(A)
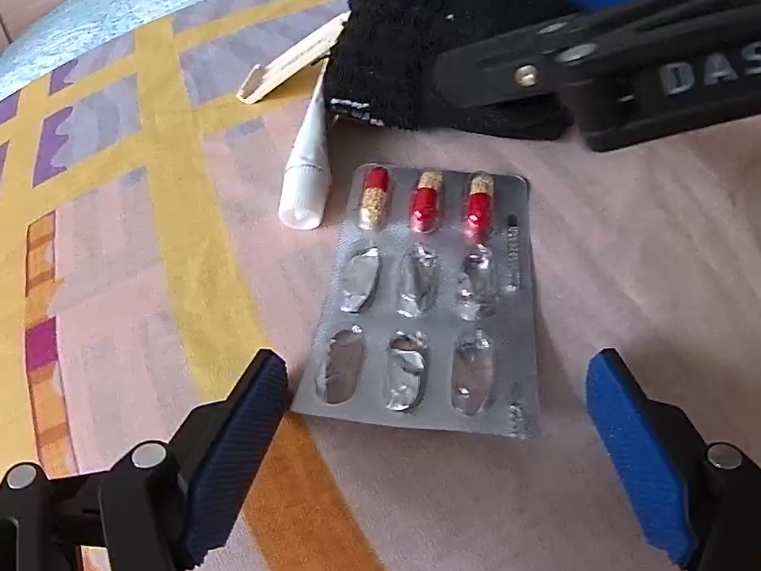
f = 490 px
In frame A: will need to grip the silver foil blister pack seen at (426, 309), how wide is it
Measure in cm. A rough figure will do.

about 6 cm

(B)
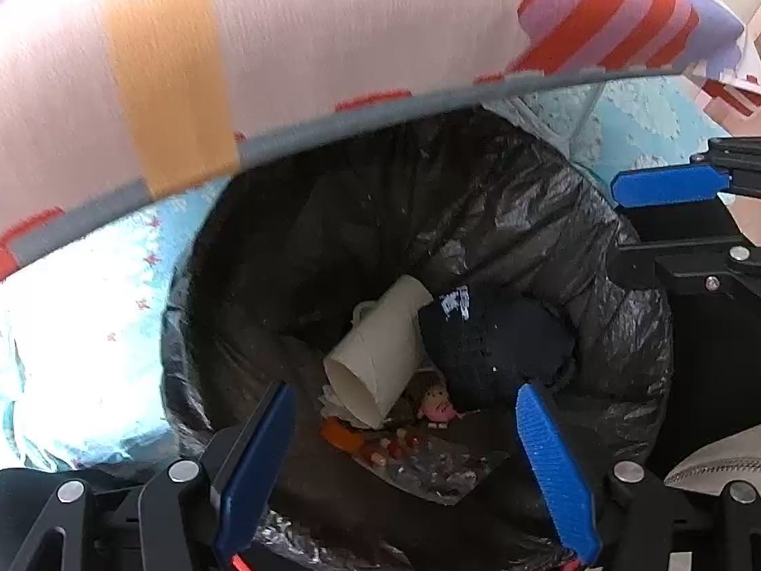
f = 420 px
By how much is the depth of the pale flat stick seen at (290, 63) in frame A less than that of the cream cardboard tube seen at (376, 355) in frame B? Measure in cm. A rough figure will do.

7 cm

